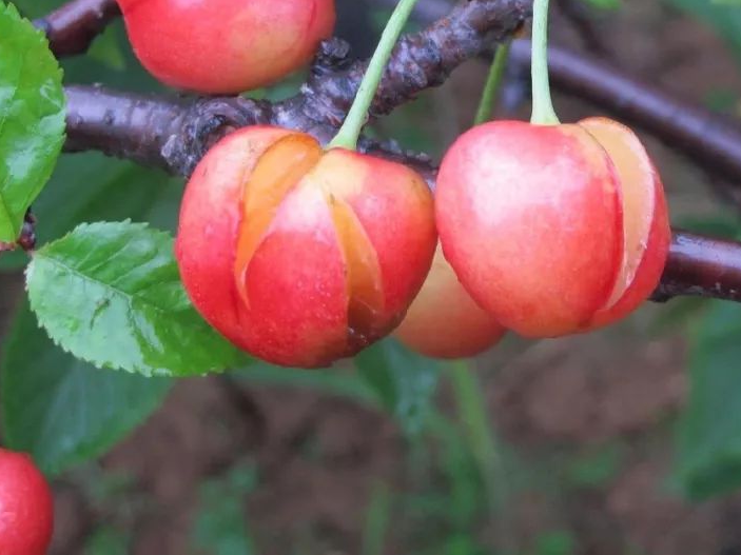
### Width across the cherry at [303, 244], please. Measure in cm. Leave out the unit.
2.1

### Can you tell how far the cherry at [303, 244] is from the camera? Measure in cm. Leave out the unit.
13.6

